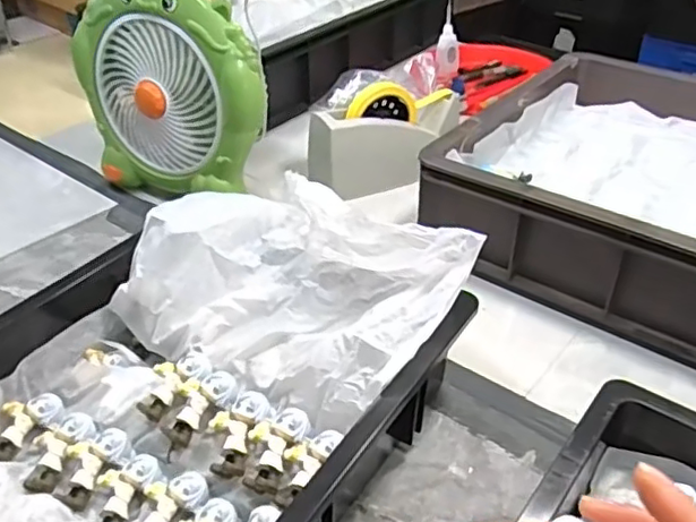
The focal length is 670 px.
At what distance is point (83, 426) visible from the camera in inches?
19.16

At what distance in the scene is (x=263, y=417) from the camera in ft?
1.528

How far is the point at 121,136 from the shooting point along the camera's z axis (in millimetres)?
767

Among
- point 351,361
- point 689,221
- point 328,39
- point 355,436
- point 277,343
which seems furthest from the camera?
point 328,39

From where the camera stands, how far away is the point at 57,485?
0.464m

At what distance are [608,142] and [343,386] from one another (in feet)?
1.588

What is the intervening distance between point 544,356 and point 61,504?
397 mm

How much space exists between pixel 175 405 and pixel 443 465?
0.203 meters

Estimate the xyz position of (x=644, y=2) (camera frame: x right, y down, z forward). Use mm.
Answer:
(829, -721, 1863)

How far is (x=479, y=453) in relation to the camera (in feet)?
1.653

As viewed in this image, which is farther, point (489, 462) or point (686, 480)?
point (489, 462)

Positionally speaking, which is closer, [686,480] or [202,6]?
[686,480]

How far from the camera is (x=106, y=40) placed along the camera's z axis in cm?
71.7

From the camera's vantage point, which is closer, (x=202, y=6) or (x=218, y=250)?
(x=218, y=250)

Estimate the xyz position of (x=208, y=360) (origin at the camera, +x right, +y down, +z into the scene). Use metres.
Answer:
(-0.106, 0.076, 0.509)

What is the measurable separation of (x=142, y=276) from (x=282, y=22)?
0.646 metres

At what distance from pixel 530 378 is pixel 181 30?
0.467 metres

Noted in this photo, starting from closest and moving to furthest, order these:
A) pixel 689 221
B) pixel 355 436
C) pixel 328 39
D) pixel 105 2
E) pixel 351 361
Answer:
pixel 355 436
pixel 351 361
pixel 689 221
pixel 105 2
pixel 328 39

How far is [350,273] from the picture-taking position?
54.1cm

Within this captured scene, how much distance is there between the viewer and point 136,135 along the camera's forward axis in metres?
0.767

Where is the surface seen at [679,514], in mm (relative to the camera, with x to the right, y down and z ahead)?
(111, 84, 219)

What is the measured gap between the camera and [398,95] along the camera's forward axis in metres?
0.783

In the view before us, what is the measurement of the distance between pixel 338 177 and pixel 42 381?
38.1 centimetres
